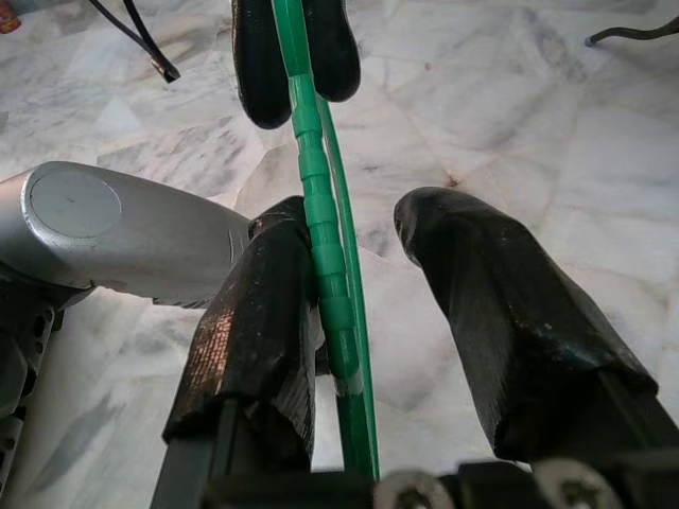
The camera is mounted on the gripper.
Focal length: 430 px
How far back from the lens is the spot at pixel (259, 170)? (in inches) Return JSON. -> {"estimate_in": 40.5}
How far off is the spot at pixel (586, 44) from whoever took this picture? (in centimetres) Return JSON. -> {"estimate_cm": 100.5}
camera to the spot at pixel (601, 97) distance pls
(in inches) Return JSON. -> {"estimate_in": 36.5}
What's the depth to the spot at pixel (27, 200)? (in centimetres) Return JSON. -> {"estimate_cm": 24.3}
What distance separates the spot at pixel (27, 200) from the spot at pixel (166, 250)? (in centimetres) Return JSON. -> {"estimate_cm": 7.9}
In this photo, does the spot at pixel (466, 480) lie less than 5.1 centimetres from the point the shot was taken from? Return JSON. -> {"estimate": false}
